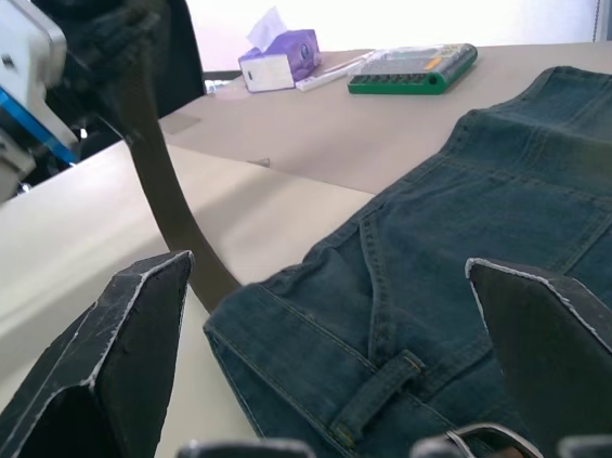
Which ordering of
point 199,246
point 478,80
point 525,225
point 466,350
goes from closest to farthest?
point 466,350 → point 525,225 → point 199,246 → point 478,80

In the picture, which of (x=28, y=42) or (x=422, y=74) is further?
(x=422, y=74)

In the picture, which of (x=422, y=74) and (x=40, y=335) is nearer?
(x=40, y=335)

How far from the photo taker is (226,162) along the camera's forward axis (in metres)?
0.521

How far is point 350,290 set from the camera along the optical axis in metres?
0.275

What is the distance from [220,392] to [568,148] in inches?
12.28

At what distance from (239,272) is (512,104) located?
0.324 m

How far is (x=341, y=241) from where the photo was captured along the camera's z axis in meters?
0.319

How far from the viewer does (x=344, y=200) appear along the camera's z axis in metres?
0.378

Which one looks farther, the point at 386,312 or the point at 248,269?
the point at 248,269

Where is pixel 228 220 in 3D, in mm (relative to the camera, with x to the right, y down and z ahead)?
(-73, -8, 403)

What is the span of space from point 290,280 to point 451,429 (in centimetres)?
14.0

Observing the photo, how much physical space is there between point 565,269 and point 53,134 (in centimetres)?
31.7

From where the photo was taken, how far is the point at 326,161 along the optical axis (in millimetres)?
450

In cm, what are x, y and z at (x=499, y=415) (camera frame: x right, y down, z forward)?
(8.5, 8.2, 18.8)

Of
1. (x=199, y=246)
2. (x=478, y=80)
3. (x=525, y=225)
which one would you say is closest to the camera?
(x=525, y=225)

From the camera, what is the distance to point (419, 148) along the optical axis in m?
0.417

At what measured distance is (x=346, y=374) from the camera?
22.0 centimetres

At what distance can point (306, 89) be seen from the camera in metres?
0.674

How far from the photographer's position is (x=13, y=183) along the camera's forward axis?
271 millimetres

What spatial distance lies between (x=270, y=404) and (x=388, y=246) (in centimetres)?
13.6

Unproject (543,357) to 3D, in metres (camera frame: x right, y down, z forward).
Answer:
(0.042, 0.023, 0.076)

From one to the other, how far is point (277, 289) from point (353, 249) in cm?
6.3
